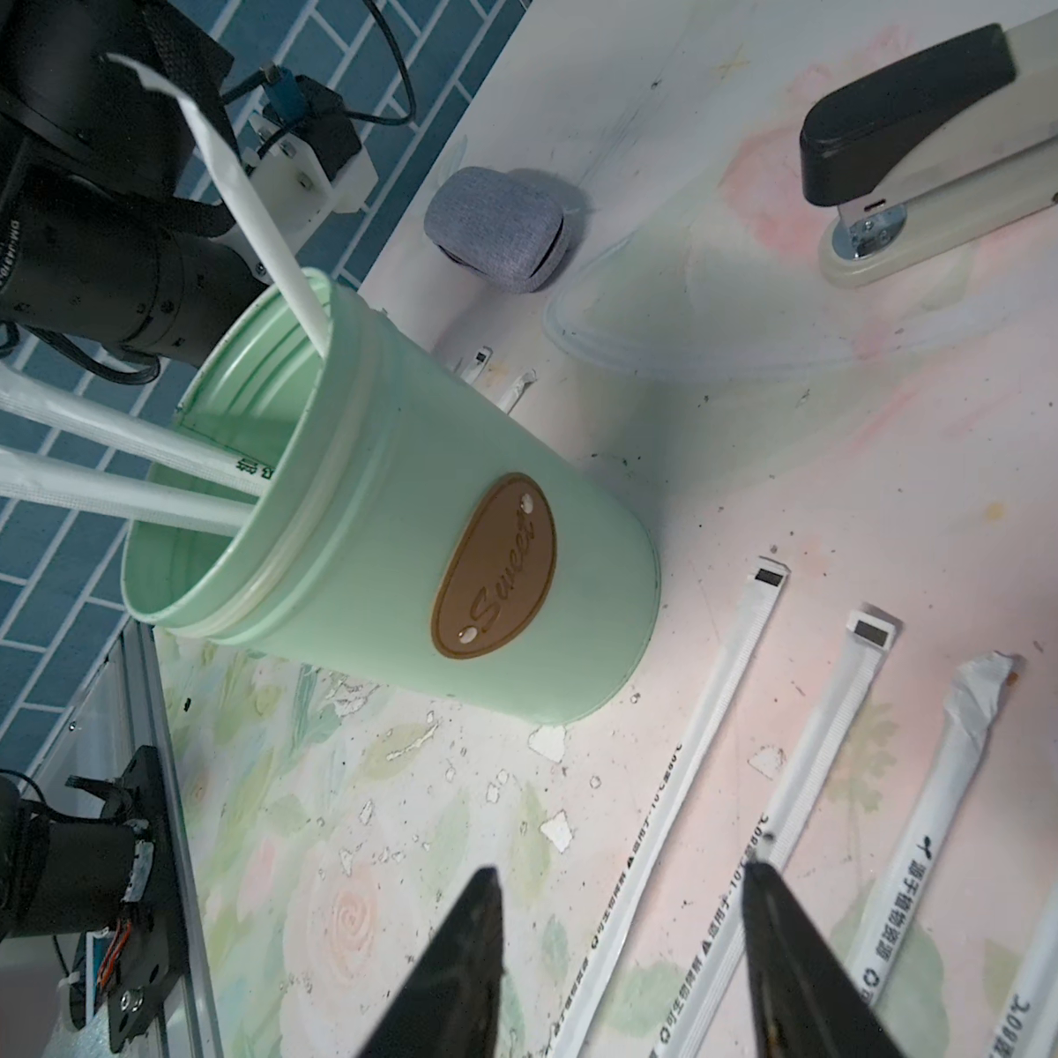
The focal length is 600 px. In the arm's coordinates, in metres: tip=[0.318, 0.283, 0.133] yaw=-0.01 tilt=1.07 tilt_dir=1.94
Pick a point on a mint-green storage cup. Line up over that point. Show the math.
Mint-green storage cup: at (389, 450)
Spot straight below the gripper: (828, 890)
Gap right in the image ≈ -0.056 m
Gap up in the image ≈ 0.092 m
Image right, in the arm's axes = (cos(yaw), sin(yaw)) = (cos(-0.01), sin(-0.01)) = (1.000, -0.010)
Image up, in the arm's axes = (-sin(yaw), cos(yaw)) = (0.010, 1.000)
Move = gap right · image right + gap up · image up = -0.056 · (1.000, -0.010) + 0.092 · (0.010, 1.000) = (-0.055, 0.093) m
Target = tip + move = (0.318, 0.283) + (-0.055, 0.093) = (0.263, 0.376) m
Length of the move = √((-0.055)² + 0.093²) = 0.108 m
Lined up to begin with (within 0.02 m)? 0.108 ≥ 0.02, so no
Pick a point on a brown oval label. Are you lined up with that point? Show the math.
Brown oval label: at (495, 589)
Spot straight below the gripper: (828, 890)
Gap right in the image ≈ -0.064 m
Gap up in the image ≈ 0.076 m
Image right, in the arm's axes = (cos(yaw), sin(yaw)) = (cos(-0.01), sin(-0.01)) = (1.000, -0.010)
Image up, in the arm's axes = (-sin(yaw), cos(yaw)) = (0.010, 1.000)
Move = gap right · image right + gap up · image up = -0.064 · (1.000, -0.010) + 0.076 · (0.010, 1.000) = (-0.063, 0.077) m
Target = tip + move = (0.318, 0.283) + (-0.063, 0.077) = (0.255, 0.360) m
Length of the move = √((-0.063)² + 0.077²) = 0.099 m
Lined up (within 0.02 m)? 0.099 ≥ 0.02, so no
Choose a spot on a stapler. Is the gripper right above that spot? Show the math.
Stapler: at (1017, 115)
Spot straight below the gripper: (828, 890)
Gap right in the image ≈ 0.109 m
Gap up in the image ≈ 0.208 m
Image right, in the arm's axes = (cos(yaw), sin(yaw)) = (cos(-0.01), sin(-0.01)) = (1.000, -0.010)
Image up, in the arm's axes = (-sin(yaw), cos(yaw)) = (0.010, 1.000)
Move = gap right · image right + gap up · image up = 0.109 · (1.000, -0.010) + 0.208 · (0.010, 1.000) = (0.111, 0.207) m
Target = tip + move = (0.318, 0.283) + (0.111, 0.207) = (0.429, 0.490) m
Length of the move = √(0.111² + 0.207²) = 0.235 m
Lined up (within 0.02 m)? 0.235 ≥ 0.02, so no
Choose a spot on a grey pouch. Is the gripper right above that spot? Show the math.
Grey pouch: at (495, 222)
Spot straight below the gripper: (828, 890)
Gap right in the image ≈ -0.143 m
Gap up in the image ≈ 0.359 m
Image right, in the arm's axes = (cos(yaw), sin(yaw)) = (cos(-0.01), sin(-0.01)) = (1.000, -0.010)
Image up, in the arm's axes = (-sin(yaw), cos(yaw)) = (0.010, 1.000)
Move = gap right · image right + gap up · image up = -0.143 · (1.000, -0.010) + 0.359 · (0.010, 1.000) = (-0.139, 0.360) m
Target = tip + move = (0.318, 0.283) + (-0.139, 0.360) = (0.179, 0.643) m
Length of the move = √((-0.139)² + 0.360²) = 0.386 m
Lined up (within 0.02 m)? 0.386 ≥ 0.02, so no
